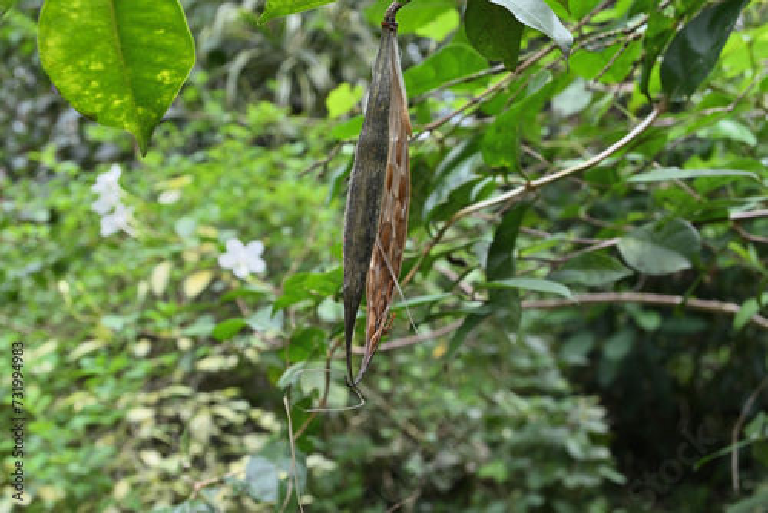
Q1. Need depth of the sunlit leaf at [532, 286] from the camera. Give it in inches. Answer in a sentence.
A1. The sunlit leaf at [532, 286] sits 16.9 in from the camera.

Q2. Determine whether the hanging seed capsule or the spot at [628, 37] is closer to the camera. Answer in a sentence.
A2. When the hanging seed capsule and the spot at [628, 37] are compared by distance to the camera, the closer is the hanging seed capsule.

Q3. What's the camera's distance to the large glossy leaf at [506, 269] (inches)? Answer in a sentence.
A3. In this image, the depth of the large glossy leaf at [506, 269] is roughly 18.7 in.

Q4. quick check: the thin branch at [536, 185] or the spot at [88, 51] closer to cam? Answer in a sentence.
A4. From the camera's viewpoint, the closer of the thin branch at [536, 185] and the spot at [88, 51] is the spot at [88, 51].

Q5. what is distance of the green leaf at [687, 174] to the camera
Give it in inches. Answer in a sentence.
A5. From where the picture was taken, the green leaf at [687, 174] is about 18.3 in away.

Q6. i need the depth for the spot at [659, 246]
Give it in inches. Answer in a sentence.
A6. The camera depth at the spot at [659, 246] is 20.1 in.

